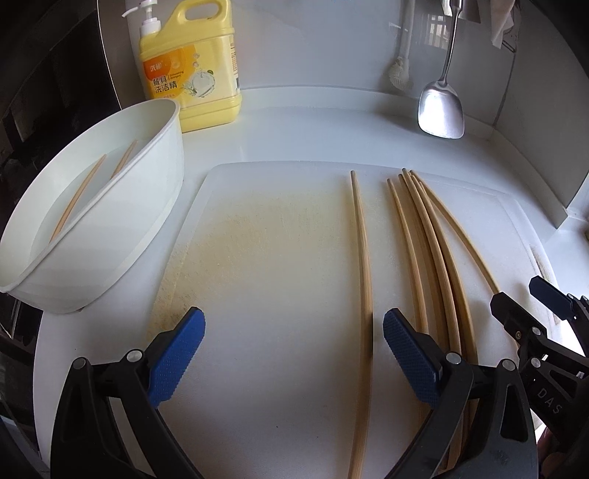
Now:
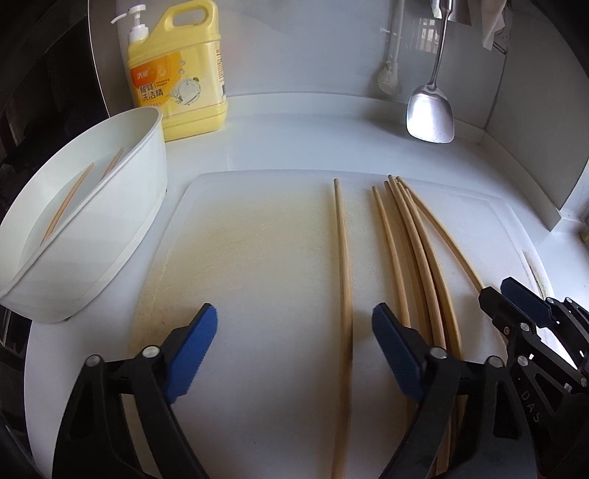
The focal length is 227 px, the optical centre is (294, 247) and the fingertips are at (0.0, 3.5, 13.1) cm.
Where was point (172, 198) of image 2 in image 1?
[189, 188]
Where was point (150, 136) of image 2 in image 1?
[170, 126]
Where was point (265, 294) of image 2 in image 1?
[286, 283]
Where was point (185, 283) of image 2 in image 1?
[207, 271]
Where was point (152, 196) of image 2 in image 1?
[169, 187]
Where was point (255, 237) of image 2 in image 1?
[275, 227]
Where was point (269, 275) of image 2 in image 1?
[289, 263]
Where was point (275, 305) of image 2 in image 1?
[296, 293]
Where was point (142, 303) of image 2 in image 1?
[162, 290]
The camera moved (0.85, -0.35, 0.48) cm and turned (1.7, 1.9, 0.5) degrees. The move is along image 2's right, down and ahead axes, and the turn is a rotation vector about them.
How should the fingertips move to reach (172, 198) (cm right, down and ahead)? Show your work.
Match in image 1: (189, 188)
Lens distortion: too large to triangulate
Depth by eye ≈ 19.8 cm
Right of the camera ≈ -12.2 cm
Down from the camera ≈ -4.9 cm
Offset = (right, down, depth) - fingertips = (-12.2, -4.9, 19.8) - (0.0, 3.5, 13.1) = (-12.2, -8.4, 6.7) cm
Between the fingers? no
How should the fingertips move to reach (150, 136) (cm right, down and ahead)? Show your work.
Match in image 1: (170, 126)
Lens distortion: too large to triangulate
Depth by eye ≈ 13.1 cm
Right of the camera ≈ -11.0 cm
Down from the camera ≈ -8.4 cm
Offset = (right, down, depth) - fingertips = (-11.0, -8.4, 13.1) - (0.0, 3.5, 13.1) = (-11.0, -11.9, 0.0) cm
Between the fingers? no
